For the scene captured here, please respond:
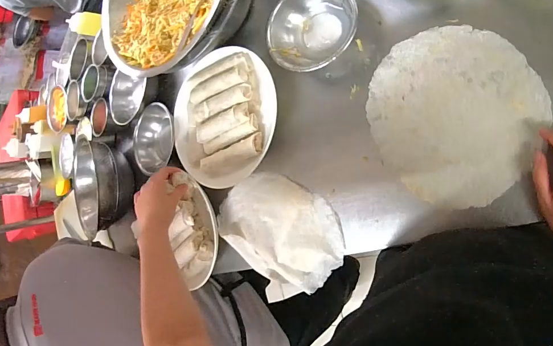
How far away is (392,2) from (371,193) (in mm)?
302

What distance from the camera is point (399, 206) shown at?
482 mm

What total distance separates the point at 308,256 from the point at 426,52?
373 millimetres

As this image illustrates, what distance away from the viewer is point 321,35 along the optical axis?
0.540 meters

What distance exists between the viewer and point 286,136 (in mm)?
581

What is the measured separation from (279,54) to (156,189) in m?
0.299

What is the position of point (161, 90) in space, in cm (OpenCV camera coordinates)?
(-26.9, -20.0, 78.1)

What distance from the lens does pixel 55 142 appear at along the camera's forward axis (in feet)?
3.208

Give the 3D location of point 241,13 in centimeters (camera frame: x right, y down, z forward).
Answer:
(-7.1, -29.9, 60.6)

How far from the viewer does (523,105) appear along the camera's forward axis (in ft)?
1.224

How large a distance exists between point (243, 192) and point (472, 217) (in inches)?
15.27

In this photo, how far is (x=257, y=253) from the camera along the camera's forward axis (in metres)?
0.622

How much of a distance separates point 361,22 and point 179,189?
423mm

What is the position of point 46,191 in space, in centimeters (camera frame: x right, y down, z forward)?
(-94.0, 2.8, 120.9)

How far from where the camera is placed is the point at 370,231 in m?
0.508

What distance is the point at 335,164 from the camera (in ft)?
1.751

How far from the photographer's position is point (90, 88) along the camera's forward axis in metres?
0.810

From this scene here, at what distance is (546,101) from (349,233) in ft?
1.164
